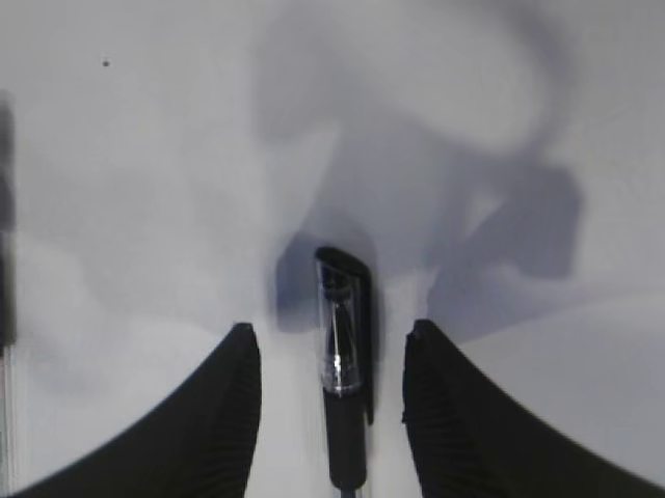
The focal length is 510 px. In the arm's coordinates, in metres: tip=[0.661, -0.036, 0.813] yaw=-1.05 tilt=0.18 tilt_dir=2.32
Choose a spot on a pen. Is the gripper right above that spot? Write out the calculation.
Pen: pixel (345, 362)
Spot straight below the gripper: (330, 329)
Error right in the image ≈ 0.003 m
Error up in the image ≈ -0.009 m
Image right, in the arm's axes = (cos(yaw), sin(yaw)) = (cos(-1.05), sin(-1.05)) = (0.498, -0.867)
Image up, in the arm's axes = (-sin(yaw), cos(yaw)) = (0.867, 0.498)
Move = error right × image right + error up × image up = 0.003 × (0.498, -0.867) + (-0.009) × (0.867, 0.498) = (-0.006, -0.007) m
Goal = tip + move = (0.661, -0.036) + (-0.006, -0.007) = (0.655, -0.043) m
Length of the move = √((-0.006)² + (-0.007)²) = 0.009 m
Lined up (within 0.02 m)? 0.009 < 0.02, so yes
